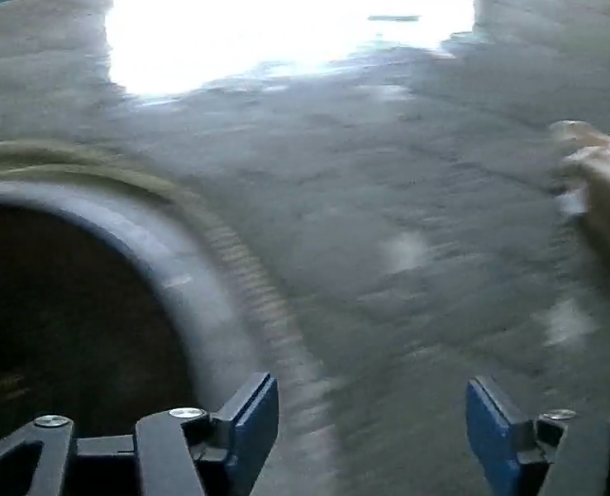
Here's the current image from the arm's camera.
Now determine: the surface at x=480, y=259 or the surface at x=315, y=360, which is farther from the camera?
surface at x=480, y=259

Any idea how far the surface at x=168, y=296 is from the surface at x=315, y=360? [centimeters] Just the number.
6.2

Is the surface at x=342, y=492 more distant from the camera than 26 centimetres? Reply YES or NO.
NO

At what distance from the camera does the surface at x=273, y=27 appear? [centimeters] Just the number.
36.6

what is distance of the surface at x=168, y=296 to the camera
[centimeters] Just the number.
23.0

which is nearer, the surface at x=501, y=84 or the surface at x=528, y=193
surface at x=528, y=193

